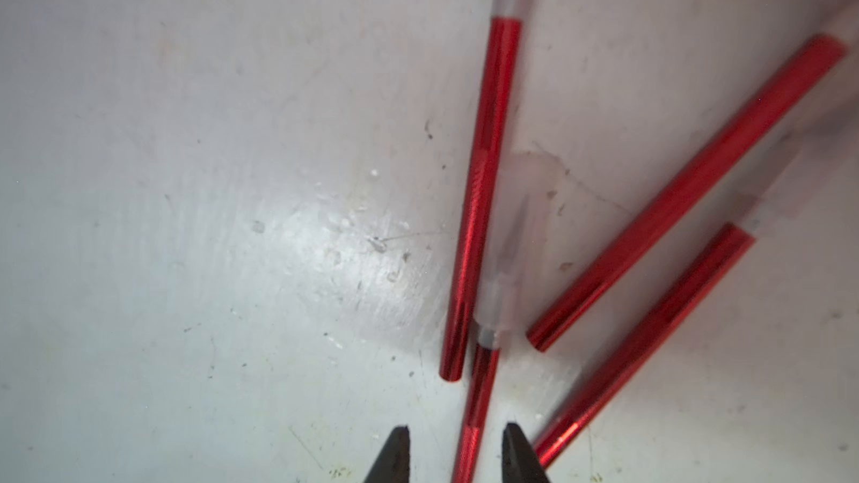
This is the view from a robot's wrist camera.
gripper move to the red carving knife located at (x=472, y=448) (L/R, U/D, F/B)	right by 0.00 metres, down by 0.03 metres and forward by 0.02 metres
